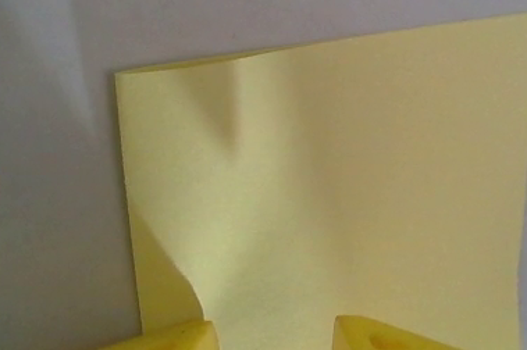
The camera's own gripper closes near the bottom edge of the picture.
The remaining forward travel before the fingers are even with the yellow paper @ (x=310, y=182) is fifteen millimetres.
